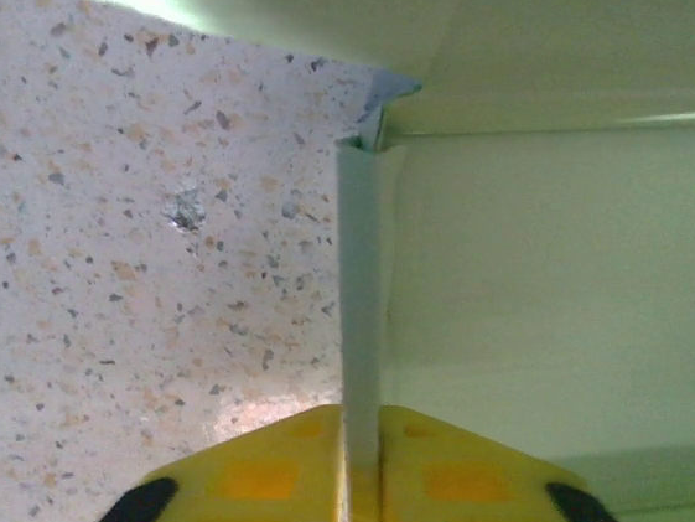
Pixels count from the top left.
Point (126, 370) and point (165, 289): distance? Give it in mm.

21 mm.

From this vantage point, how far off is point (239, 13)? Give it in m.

0.089 m.

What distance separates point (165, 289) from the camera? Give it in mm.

103 mm.

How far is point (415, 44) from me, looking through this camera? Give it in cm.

9.3 cm.

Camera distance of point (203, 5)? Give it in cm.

8.9 cm.

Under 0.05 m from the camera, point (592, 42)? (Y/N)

N.

